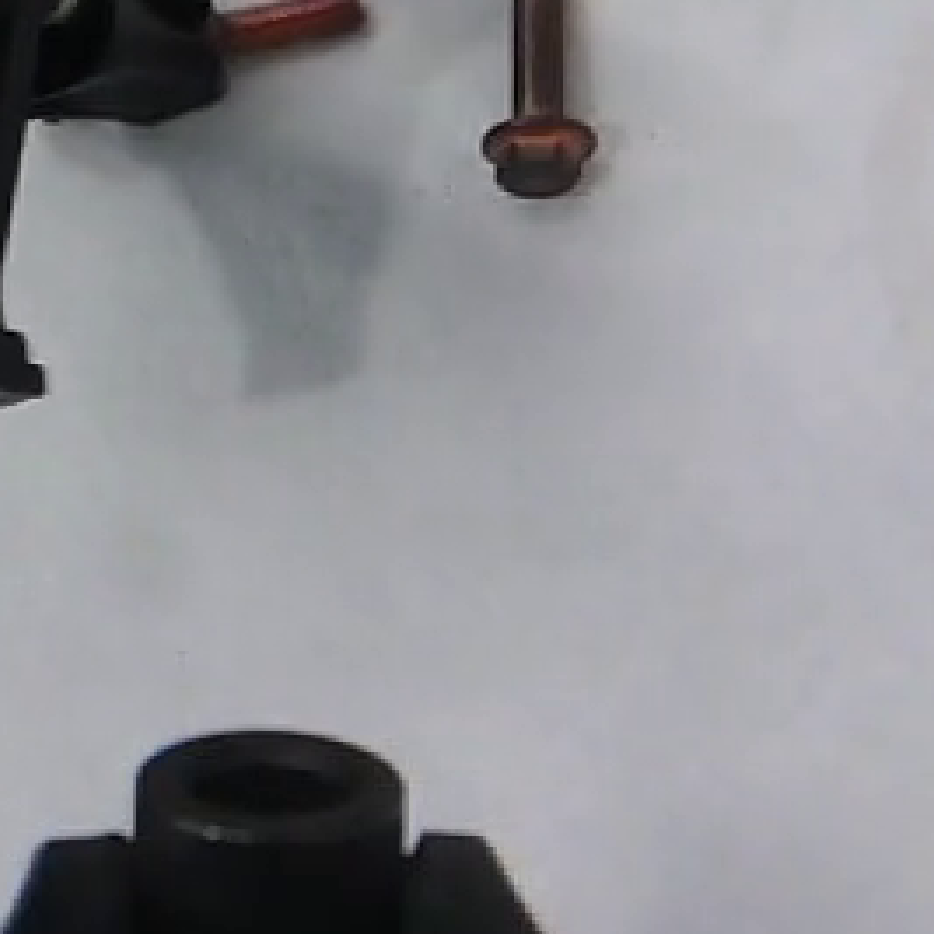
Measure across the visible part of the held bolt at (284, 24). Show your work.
Real span: about 2.8 cm
Endpoints: (218, 38), (366, 7)
Apparent span = sqrt((366 - 218)^2 + (38 - 7)^2) = 151 px
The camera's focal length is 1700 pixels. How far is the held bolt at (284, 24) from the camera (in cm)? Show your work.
Depth = focal length * real span / apparent span = 1700 * 2.8 / 151 = 31.5 cm
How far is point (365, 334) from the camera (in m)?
0.30
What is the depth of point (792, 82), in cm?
27.8
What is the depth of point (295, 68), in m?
0.31
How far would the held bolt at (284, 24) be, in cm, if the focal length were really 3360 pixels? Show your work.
Depth = focal length * real span / apparent span = 3360 * 2.8 / 151 = 62.3 cm
